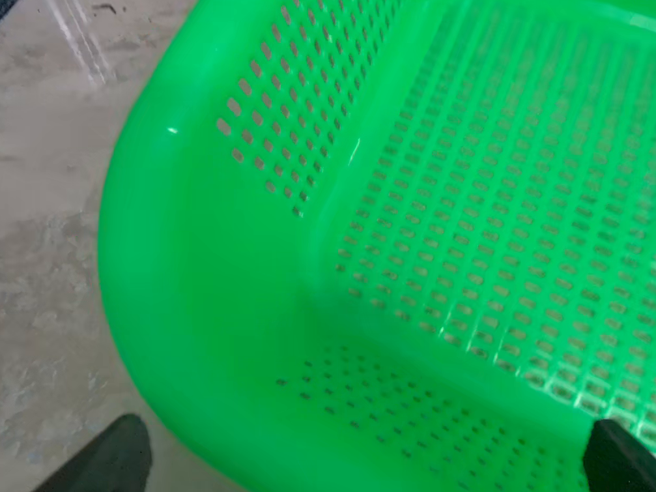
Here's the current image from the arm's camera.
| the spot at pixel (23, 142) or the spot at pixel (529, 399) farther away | spot at pixel (23, 142) |
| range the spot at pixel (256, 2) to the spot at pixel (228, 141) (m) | 0.04 |
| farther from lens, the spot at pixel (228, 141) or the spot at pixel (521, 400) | spot at pixel (521, 400) |
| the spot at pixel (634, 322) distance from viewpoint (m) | 0.17 |
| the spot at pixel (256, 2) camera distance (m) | 0.12 |
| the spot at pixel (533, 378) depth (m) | 0.16 |
